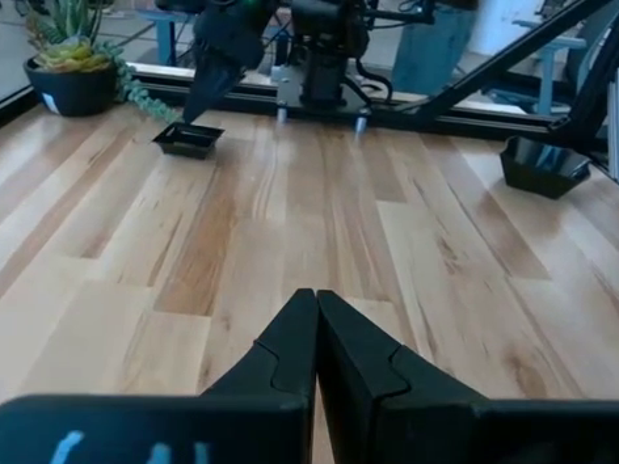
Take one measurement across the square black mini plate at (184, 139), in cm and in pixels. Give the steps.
True span ≈ 6.2 cm
Edges: (157, 135), (214, 144)
Span in pixels = √((214 - 157)² + (144 - 135)²) = 58 px
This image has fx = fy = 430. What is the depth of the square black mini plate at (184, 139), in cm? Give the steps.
Depth = focal length · true span / span in pixels = 430 · 6.2 / 58 = 46.0 cm
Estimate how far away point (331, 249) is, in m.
0.347
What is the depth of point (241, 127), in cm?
54.0
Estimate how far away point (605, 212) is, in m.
0.452
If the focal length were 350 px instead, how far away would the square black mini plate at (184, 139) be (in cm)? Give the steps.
Depth = focal length · true span / span in pixels = 350 · 6.2 / 58 = 37.4 cm
